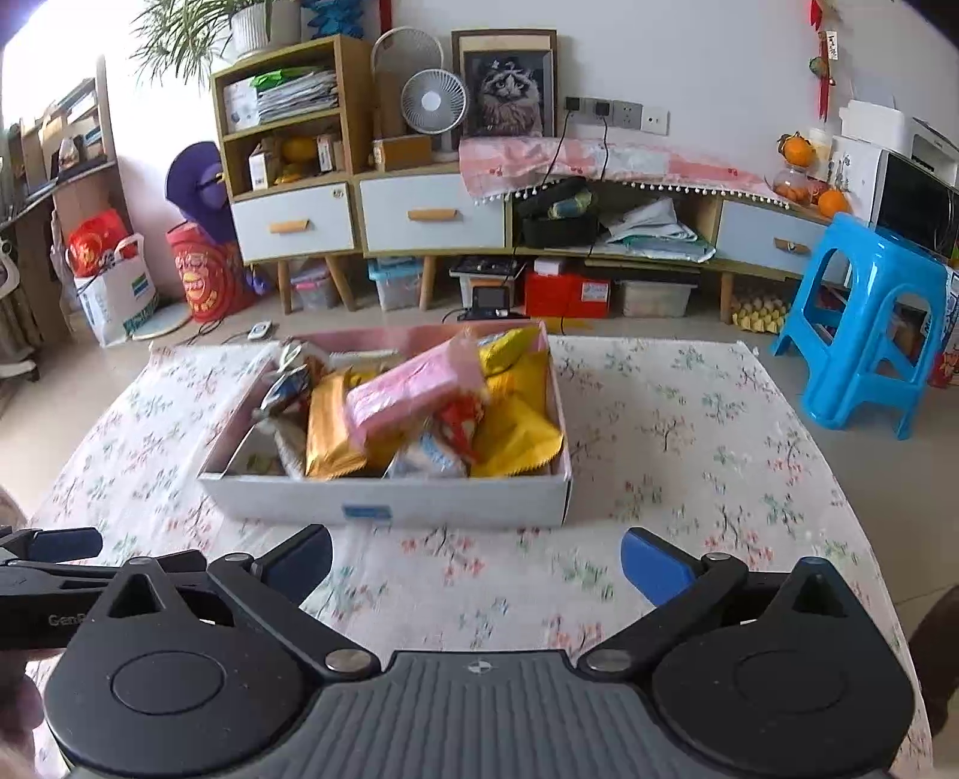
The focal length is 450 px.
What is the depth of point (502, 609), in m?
0.235
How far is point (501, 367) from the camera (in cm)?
31.9
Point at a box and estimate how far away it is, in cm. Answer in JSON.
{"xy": [401, 153], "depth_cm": 92.2}
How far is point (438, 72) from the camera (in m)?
0.851
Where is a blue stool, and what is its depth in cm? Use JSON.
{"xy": [847, 361], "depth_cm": 71.3}
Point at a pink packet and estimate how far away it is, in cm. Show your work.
Position in the image: (444, 371)
Edge pixels: (347, 415), (479, 361)
Apparent span = √((479 - 347)² + (415 - 361)²) = 143 px
Real span ≈ 9.1 cm
Depth = focal length × real span / apparent span = 450 × 9.1 / 143 = 28.6 cm
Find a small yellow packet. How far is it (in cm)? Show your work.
Position in the image: (514, 439)
Edge pixels: (475, 435), (562, 435)
Apparent span = 562 - 475 = 87 px
Real span ≈ 5.7 cm
Depth = focal length × real span / apparent span = 450 × 5.7 / 87 = 29.5 cm
